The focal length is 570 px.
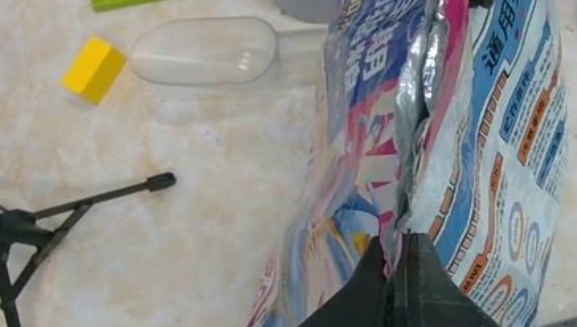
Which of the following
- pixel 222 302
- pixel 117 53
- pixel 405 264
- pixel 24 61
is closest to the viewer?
pixel 405 264

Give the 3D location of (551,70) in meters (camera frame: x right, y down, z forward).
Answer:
(0.105, -0.037, 0.215)

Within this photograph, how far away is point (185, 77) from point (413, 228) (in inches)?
13.87

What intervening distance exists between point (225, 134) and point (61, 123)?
0.515 ft

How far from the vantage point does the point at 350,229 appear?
0.616 feet

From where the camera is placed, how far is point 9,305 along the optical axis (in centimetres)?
46.9

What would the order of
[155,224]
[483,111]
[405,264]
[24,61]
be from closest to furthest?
[405,264] < [483,111] < [155,224] < [24,61]

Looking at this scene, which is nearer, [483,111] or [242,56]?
[483,111]

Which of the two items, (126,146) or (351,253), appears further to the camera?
(126,146)

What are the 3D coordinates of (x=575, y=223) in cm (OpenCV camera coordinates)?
(20.8, 4.4, 38.5)

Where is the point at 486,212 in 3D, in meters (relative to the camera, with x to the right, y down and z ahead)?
(0.067, 0.017, 0.186)

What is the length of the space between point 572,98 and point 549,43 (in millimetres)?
235

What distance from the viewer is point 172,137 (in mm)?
514

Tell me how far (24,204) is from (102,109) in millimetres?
104

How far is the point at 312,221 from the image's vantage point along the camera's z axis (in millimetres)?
231

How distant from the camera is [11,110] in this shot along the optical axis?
57.7 cm

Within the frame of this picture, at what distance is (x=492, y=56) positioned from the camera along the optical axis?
0.175m

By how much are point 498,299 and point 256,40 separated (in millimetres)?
314

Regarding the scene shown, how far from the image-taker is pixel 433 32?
0.125m

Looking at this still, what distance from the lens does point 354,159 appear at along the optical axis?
0.195 meters

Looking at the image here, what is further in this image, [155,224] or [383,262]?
[155,224]

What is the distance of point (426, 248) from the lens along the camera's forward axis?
0.122 metres

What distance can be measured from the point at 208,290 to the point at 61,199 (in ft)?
0.526
